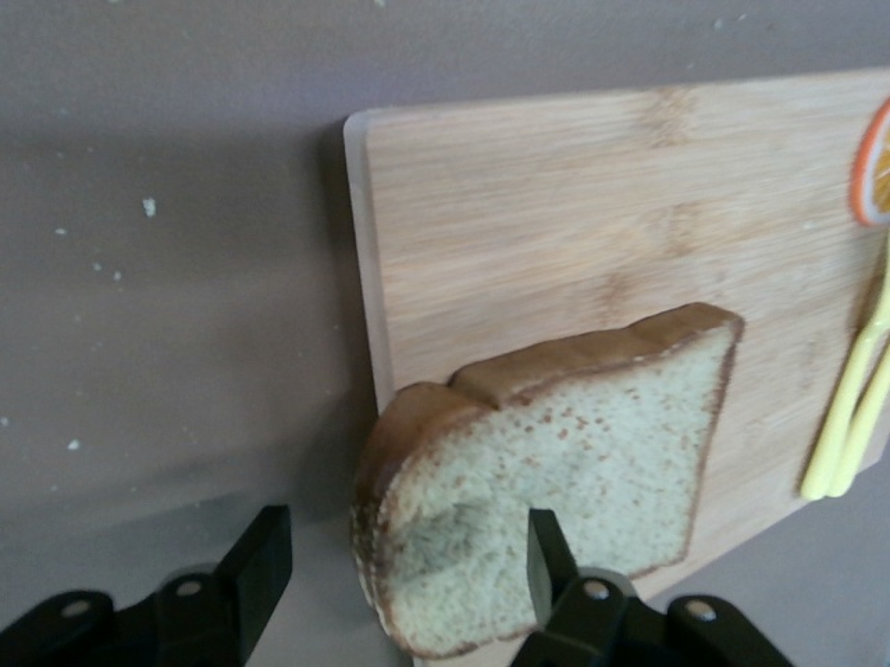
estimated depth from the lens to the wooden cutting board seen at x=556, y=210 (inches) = 6.2
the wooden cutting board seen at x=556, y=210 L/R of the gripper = right
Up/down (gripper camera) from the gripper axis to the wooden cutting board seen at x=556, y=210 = up
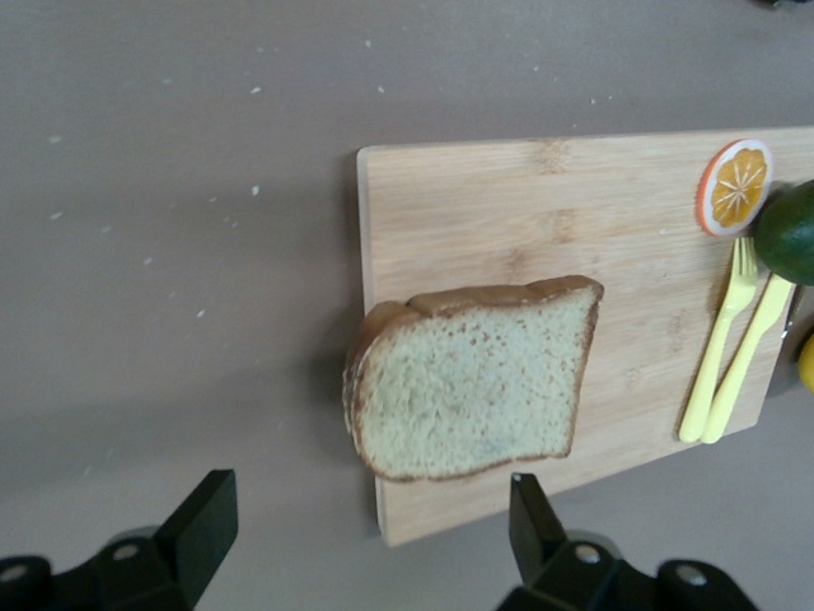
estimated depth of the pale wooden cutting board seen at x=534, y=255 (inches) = 10.6
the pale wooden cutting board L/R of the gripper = right
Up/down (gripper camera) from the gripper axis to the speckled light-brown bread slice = up
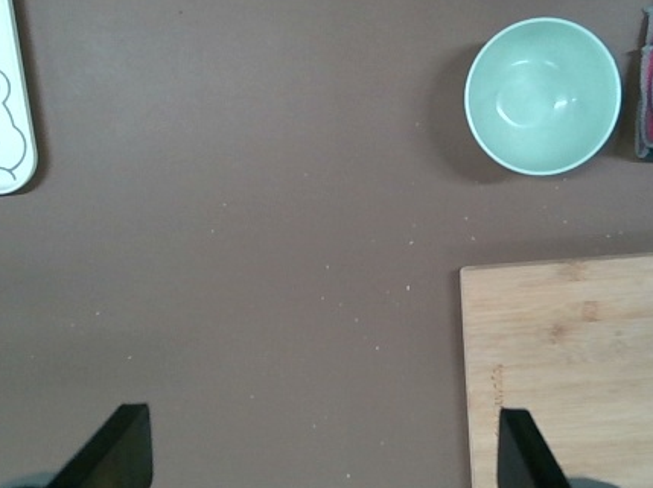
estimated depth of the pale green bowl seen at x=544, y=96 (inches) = 19.4
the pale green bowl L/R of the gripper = right
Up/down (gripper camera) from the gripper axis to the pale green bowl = up
